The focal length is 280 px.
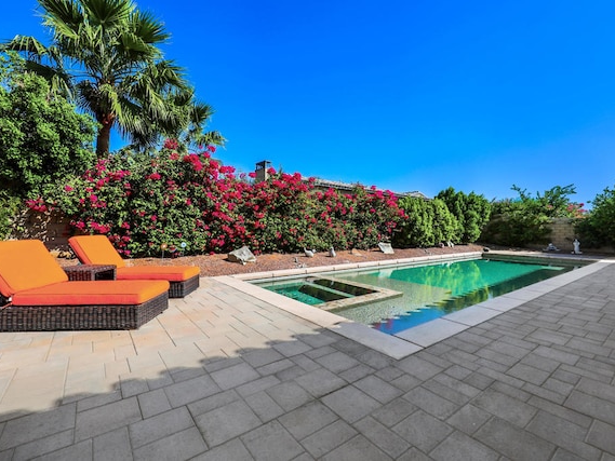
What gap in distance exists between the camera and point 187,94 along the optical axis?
952cm

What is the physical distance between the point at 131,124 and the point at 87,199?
2.64 metres

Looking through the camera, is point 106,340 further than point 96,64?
No

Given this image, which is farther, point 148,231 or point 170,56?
point 170,56

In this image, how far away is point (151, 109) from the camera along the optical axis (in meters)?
8.01

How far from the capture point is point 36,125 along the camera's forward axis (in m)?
6.11

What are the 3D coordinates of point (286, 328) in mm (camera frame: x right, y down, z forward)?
(-213, 1043, 3003)

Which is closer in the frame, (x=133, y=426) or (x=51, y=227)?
(x=133, y=426)

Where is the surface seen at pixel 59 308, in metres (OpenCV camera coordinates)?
(-2.49, 0.79, 2.91)

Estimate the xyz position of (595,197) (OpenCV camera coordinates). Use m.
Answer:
(14.21, -1.65, 13.66)

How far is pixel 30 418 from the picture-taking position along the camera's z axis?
1606mm

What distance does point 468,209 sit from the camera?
14.6m

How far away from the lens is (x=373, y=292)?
530cm

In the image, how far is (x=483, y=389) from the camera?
1.88 metres

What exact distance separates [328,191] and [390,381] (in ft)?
27.9

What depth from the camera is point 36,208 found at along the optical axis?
6.48 meters

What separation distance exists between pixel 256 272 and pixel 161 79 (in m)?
6.25

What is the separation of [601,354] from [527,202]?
1644cm

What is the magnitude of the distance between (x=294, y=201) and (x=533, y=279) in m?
7.10

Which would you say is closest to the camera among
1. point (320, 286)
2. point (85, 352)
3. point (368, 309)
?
point (85, 352)

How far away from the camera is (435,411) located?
1646mm

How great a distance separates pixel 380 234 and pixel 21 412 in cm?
1102

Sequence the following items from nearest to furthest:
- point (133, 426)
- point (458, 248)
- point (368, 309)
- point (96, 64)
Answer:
point (133, 426) < point (368, 309) < point (96, 64) < point (458, 248)
